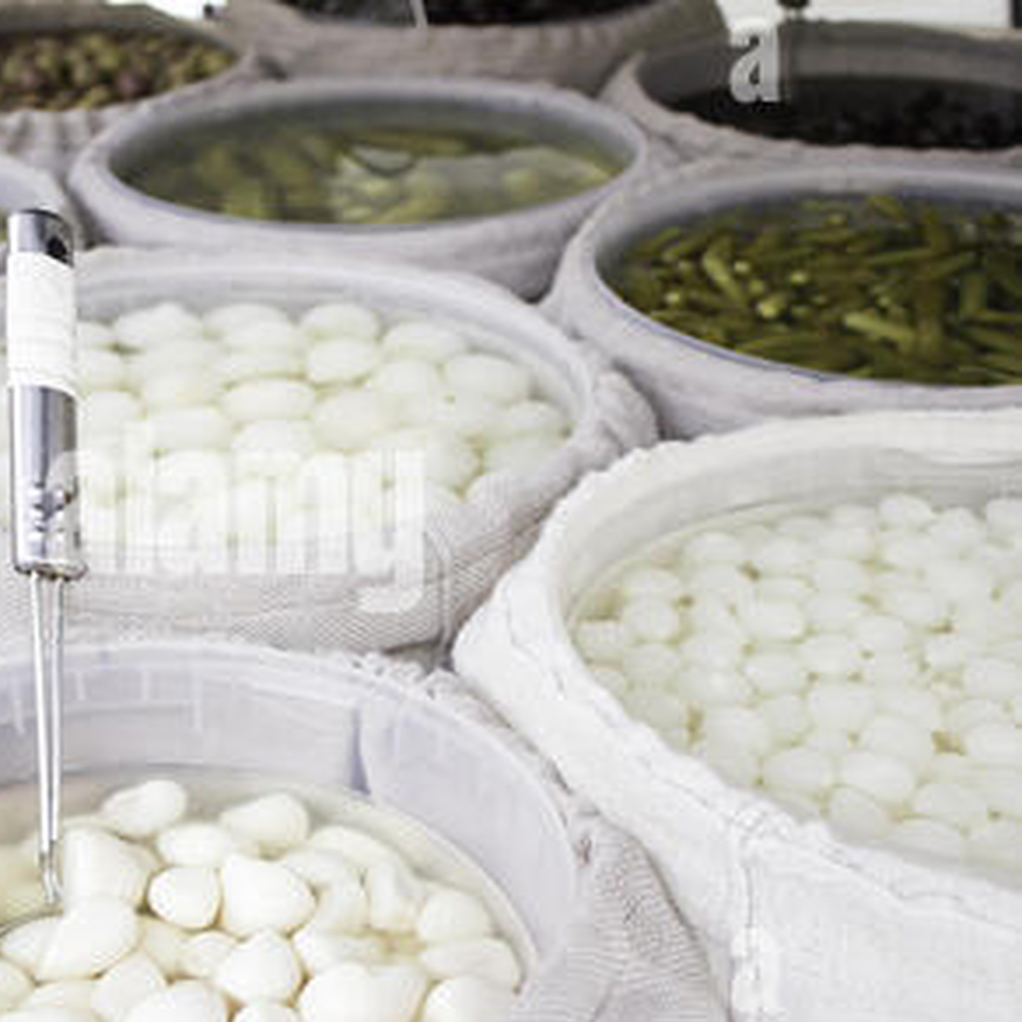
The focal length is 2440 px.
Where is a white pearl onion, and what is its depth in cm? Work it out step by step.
Position in the image: (362, 1002)
Endpoints: (302, 1013), (425, 988)
Apparent span = sqrt((425 - 302)^2 + (1013 - 988)^2) = 126 px
True span ≈ 3.6 cm
Depth = focal length * true span / apparent span = 2440 * 3.6 / 126 = 69.7 cm
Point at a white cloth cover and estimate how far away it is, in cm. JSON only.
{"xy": [407, 771], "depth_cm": 80.1}
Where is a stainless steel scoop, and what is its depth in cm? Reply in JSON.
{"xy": [36, 519], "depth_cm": 73.4}
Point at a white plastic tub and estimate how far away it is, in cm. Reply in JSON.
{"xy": [127, 726], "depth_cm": 82.6}
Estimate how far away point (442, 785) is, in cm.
79.3
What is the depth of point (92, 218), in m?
1.247
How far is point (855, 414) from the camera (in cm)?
95.0
